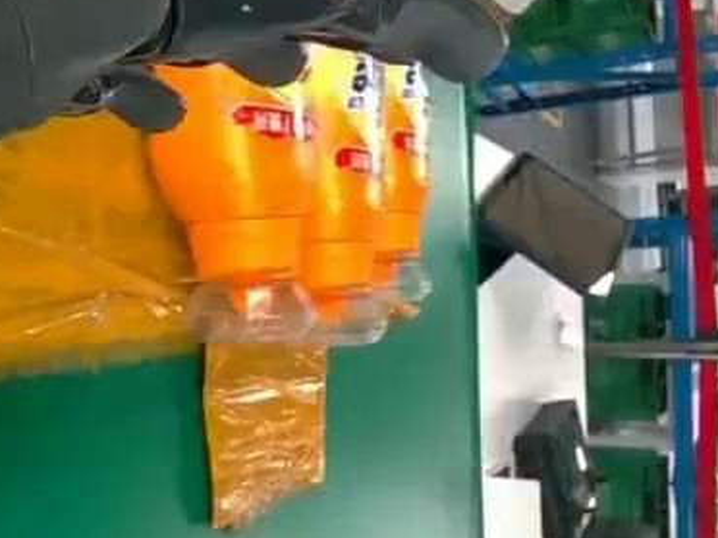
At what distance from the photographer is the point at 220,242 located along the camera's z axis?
378mm

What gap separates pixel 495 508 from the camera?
847 millimetres

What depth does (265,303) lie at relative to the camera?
0.393 meters

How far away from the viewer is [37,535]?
0.332 m

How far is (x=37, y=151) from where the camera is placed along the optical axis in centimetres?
33.3

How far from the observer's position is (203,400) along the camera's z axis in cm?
43.4

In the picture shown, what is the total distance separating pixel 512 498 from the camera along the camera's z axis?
85.8cm

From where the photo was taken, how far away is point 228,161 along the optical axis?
1.193ft

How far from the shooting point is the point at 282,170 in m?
0.378
